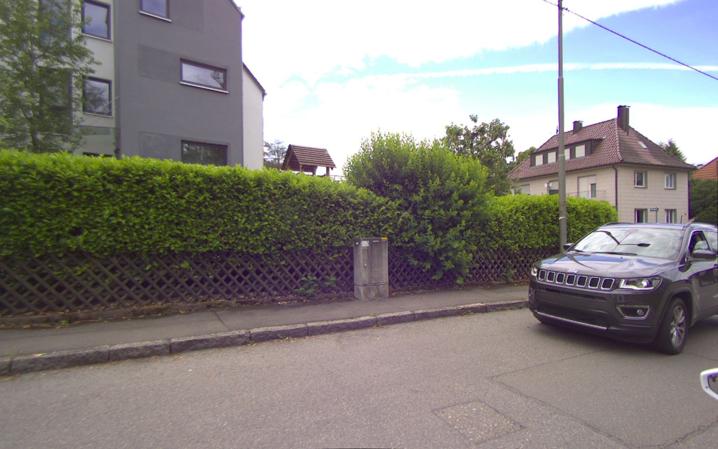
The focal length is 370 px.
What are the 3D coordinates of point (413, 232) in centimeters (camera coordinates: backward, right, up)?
(-799, 112, -11)

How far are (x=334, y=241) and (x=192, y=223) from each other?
2518 mm

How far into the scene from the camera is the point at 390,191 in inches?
308

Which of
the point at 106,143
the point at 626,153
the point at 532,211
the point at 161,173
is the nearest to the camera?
the point at 161,173

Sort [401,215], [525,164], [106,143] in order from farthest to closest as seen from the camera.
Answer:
[525,164] → [106,143] → [401,215]

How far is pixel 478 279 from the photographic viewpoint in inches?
347

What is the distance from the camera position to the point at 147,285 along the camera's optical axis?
19.8 feet

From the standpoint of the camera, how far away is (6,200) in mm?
4906

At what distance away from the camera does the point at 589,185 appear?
29.8 m

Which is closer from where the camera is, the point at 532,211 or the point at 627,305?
the point at 627,305

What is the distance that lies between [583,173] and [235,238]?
31.6 m

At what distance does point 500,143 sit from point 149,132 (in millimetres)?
11968

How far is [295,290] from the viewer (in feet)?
22.1

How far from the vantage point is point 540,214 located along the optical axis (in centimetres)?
1009

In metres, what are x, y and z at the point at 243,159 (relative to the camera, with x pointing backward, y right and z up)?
(-17.79, -5.73, 3.14)

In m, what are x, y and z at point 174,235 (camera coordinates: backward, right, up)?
(-5.86, -2.97, -0.13)

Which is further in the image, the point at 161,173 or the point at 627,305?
the point at 161,173

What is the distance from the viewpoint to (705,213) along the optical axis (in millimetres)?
26819

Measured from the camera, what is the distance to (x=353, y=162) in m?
8.28

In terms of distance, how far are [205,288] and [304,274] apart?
6.49 ft

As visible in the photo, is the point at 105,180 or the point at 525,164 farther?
the point at 525,164

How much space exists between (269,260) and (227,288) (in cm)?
81

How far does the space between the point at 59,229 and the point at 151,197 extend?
121 centimetres
